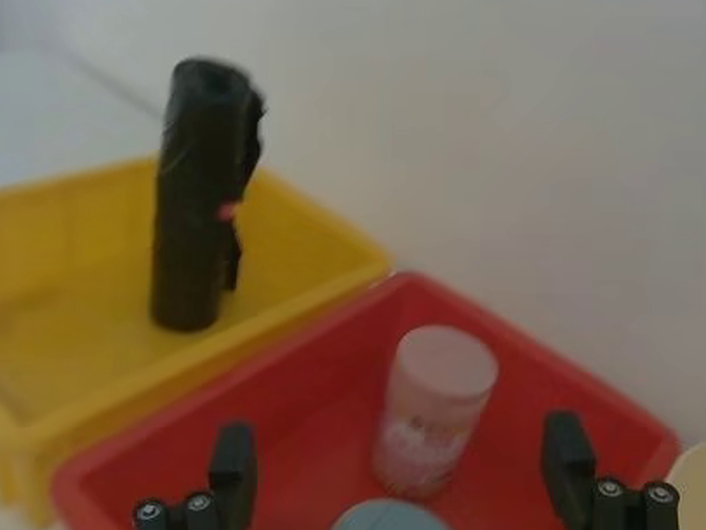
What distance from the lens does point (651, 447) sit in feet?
1.093

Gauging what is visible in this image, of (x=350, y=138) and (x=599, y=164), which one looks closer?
(x=599, y=164)

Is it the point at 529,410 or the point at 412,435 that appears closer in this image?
the point at 412,435

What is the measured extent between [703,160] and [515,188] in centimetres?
12.1

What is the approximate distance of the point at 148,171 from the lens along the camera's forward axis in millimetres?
455

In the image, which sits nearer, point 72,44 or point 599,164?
point 599,164

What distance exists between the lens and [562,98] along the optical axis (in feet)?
1.374

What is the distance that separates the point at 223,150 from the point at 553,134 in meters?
0.209

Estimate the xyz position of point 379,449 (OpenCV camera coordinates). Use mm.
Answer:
(14, 94, 346)

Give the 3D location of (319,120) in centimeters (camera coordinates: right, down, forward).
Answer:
(-2.7, -11.6, 55.4)

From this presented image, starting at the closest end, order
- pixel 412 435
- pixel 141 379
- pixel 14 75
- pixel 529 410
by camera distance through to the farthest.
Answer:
pixel 141 379 < pixel 412 435 < pixel 529 410 < pixel 14 75

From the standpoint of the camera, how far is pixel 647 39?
0.373 meters

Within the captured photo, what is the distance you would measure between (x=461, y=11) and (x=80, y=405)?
0.330 meters

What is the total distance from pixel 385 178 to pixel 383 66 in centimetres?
8.3

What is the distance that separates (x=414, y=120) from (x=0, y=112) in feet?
1.228

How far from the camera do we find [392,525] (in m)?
0.242

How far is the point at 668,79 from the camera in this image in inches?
14.69

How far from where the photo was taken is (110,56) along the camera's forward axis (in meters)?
0.702

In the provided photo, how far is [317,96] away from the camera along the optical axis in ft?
1.792

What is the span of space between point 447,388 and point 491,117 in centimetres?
21.7

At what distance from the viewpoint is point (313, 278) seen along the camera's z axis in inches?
17.66

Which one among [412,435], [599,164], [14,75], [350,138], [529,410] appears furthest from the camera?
[14,75]

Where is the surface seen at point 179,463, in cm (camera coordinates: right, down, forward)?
(-7.6, 8.7, 29.8)
